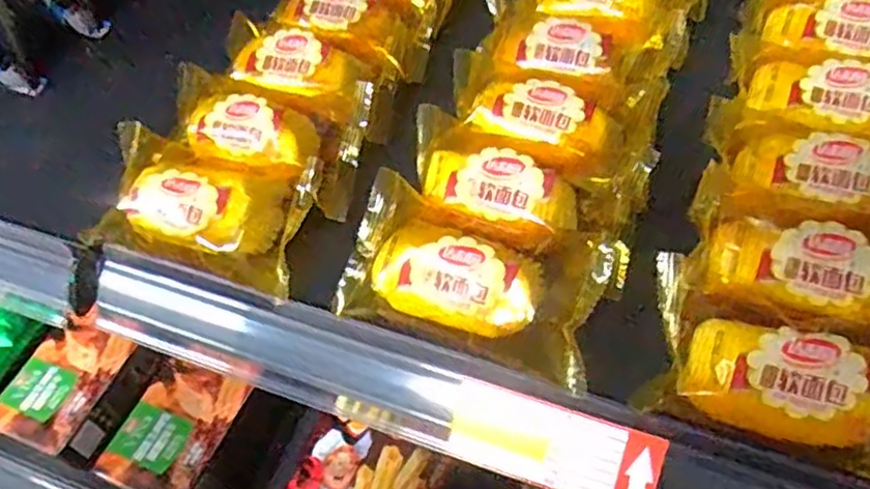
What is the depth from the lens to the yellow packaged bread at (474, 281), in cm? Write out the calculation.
Edge pixels: (357, 230), (594, 307)
Physical size across the line of sight ≈ 11.5 cm
Apparent size = √((594 - 357)² + (307 - 230)²) = 249 px
Focal length ≈ 700 px
Distance = focal length · physical size / apparent size = 700 · 11.5 / 249 = 32.3 cm
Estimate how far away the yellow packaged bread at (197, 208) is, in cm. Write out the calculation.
Edge pixels: (80, 234), (288, 292)
Physical size across the line of sight ≈ 11.3 cm
Apparent size = √((288 - 80)² + (292 - 234)²) = 216 px
Distance = focal length · physical size / apparent size = 700 · 11.3 / 216 = 36.6 cm
